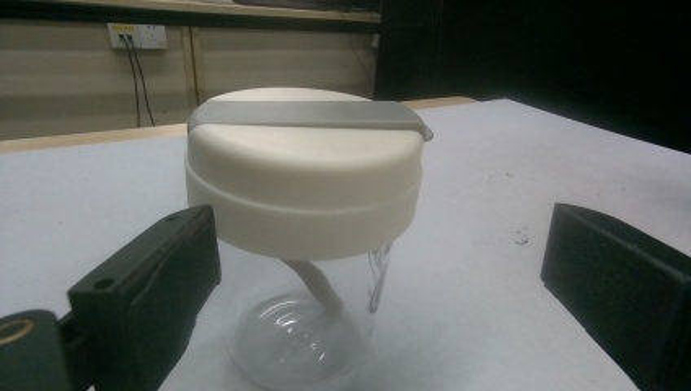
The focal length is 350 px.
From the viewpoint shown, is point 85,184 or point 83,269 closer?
point 83,269

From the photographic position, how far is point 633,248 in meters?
0.066

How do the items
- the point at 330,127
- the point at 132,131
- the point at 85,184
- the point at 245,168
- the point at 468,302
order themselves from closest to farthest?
the point at 245,168 < the point at 330,127 < the point at 468,302 < the point at 85,184 < the point at 132,131

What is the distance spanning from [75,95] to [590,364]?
1468 millimetres

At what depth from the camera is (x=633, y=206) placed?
34.8 cm

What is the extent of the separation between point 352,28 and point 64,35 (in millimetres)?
1078

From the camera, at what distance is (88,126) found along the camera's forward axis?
1220mm

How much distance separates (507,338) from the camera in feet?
0.628

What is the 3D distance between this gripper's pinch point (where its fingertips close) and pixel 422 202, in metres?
0.208

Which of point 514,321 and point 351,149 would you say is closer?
point 351,149

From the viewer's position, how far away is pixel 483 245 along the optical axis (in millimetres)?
265

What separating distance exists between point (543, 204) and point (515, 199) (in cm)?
2.6

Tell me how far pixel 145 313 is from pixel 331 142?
0.206ft

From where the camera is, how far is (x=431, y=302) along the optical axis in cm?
20.9

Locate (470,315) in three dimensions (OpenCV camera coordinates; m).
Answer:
(0.073, 0.069, 0.203)

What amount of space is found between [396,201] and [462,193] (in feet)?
0.812

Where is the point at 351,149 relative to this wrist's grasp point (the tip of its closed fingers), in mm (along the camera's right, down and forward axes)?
(-9, -20, -12)

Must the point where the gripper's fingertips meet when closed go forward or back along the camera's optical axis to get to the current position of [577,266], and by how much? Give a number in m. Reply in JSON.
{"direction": "back", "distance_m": 0.034}

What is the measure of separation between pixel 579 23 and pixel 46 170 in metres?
1.019

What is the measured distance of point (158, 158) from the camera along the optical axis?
0.334m

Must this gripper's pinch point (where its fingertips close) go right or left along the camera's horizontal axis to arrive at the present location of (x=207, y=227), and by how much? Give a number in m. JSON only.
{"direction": "left", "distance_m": 0.043}

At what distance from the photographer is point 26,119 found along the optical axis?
1108 mm

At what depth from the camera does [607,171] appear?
1.387 feet

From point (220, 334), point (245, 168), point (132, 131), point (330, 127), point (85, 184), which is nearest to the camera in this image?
point (245, 168)

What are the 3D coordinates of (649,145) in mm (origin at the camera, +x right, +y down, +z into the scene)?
(469, -75, 537)

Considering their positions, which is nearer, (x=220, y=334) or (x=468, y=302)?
(x=220, y=334)

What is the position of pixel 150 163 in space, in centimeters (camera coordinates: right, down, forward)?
(-17.8, -2.9, 32.4)
